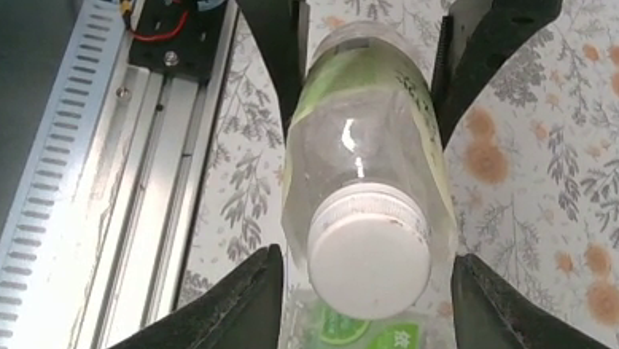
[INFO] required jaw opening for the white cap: 0.03 m.
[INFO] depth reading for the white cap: 0.14 m.
